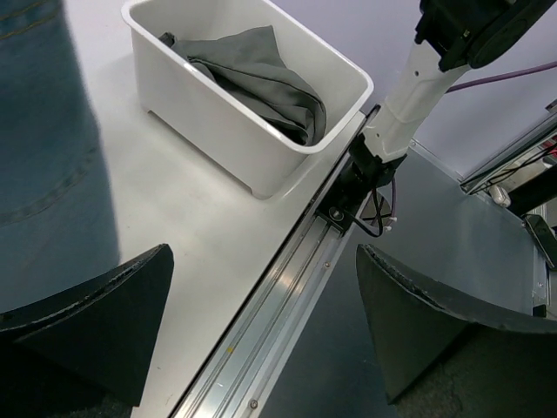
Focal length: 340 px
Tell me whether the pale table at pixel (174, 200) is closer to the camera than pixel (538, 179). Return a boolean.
true
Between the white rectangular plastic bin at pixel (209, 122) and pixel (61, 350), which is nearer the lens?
pixel (61, 350)
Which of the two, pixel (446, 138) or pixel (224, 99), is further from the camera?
pixel (446, 138)
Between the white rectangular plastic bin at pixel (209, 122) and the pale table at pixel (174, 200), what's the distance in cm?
13.3 cm
